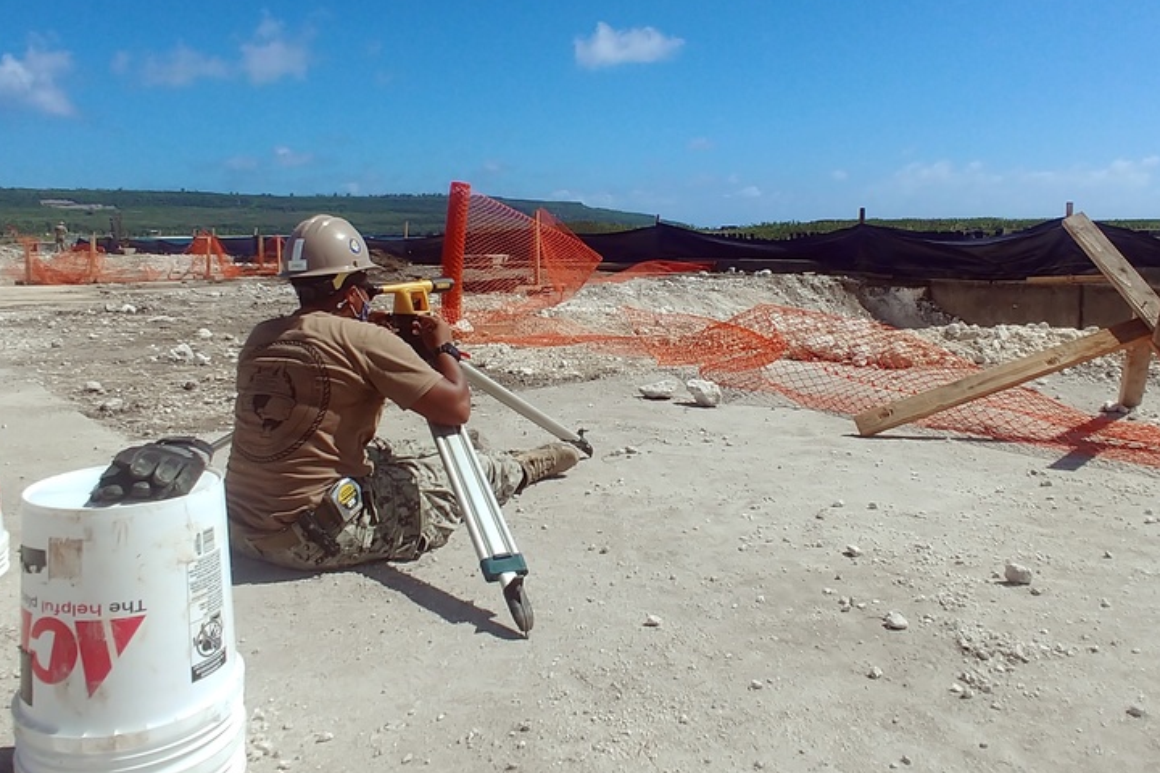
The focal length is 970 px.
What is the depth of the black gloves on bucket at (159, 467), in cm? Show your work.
Edges: (88, 501), (215, 448)
Physical size ≈ 30.9 cm
Size in the image = √((215 - 88)² + (501 - 448)²) = 138 px
Distance from the camera = focal length × physical size / size in the image = 970 × 30.9 / 138 = 217.2 cm
